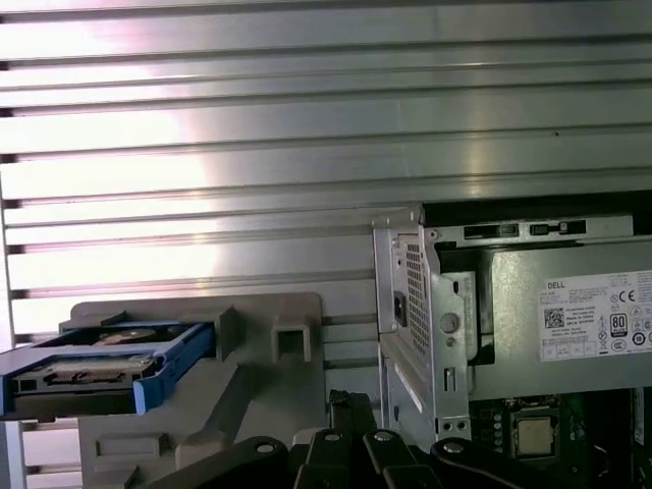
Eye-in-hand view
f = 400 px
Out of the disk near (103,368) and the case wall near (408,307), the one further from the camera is the case wall.
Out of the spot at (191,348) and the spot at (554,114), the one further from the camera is the spot at (554,114).
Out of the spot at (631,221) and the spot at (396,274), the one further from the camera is the spot at (396,274).
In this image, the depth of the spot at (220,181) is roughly 35 centimeters.
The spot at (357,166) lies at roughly 36 centimeters from the camera.
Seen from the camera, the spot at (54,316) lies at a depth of 35 centimeters.
